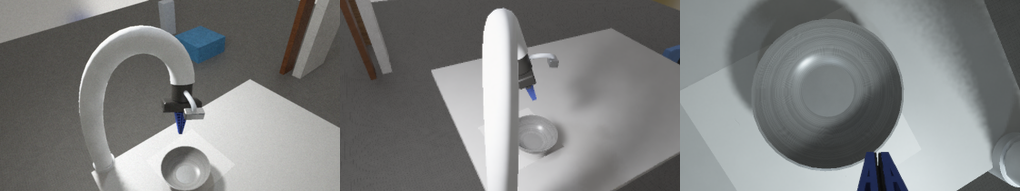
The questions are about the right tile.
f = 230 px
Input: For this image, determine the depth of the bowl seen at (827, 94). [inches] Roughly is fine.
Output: approx. 14 inches
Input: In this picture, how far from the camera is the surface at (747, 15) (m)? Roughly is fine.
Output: approx. 0.32 meters
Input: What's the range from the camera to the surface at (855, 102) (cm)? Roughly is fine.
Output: approx. 36 centimeters
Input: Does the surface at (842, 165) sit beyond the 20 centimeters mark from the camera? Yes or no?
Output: yes
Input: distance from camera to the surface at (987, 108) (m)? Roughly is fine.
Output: approx. 0.40 meters
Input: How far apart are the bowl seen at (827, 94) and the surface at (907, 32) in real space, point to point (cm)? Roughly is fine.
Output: approx. 16 centimeters
